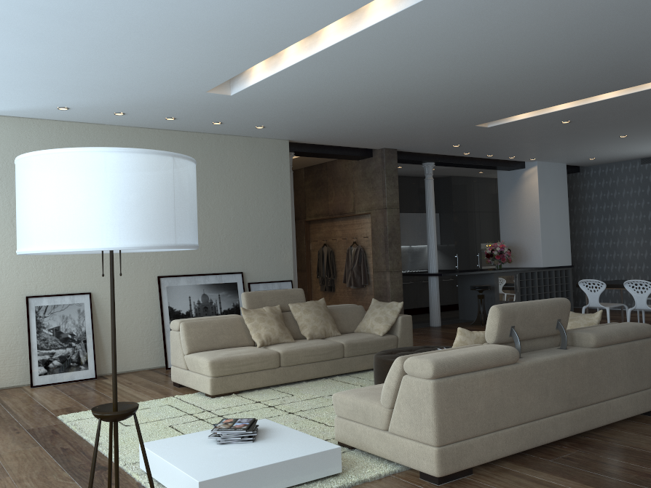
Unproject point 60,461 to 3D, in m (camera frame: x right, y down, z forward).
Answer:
(-1.77, 1.46, 4.35)

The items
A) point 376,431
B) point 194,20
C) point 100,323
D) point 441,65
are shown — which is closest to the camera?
point 376,431

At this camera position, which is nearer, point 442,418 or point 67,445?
point 442,418

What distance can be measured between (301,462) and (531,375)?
1566 millimetres

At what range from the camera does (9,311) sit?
279 inches

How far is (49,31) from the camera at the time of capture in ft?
15.1

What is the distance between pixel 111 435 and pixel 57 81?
13.9ft

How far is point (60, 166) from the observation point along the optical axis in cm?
229

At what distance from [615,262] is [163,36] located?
1114 cm

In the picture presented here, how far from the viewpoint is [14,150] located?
717cm

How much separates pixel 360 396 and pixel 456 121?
507cm

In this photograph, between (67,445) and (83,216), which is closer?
(83,216)

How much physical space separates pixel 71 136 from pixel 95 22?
3366 mm

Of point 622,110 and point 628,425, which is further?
point 622,110

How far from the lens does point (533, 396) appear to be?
4.11 metres

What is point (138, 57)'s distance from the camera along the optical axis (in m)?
5.28

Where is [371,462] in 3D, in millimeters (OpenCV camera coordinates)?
(284, 1345, 3993)

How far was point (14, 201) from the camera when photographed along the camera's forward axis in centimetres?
716

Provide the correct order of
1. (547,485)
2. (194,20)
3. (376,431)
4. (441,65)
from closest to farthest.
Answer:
1. (547,485)
2. (376,431)
3. (194,20)
4. (441,65)

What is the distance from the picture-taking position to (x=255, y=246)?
349 inches

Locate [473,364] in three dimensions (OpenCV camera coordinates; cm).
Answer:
(87, 71, 381)

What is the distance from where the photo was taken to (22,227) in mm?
2381

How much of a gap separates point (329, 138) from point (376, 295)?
2771 mm
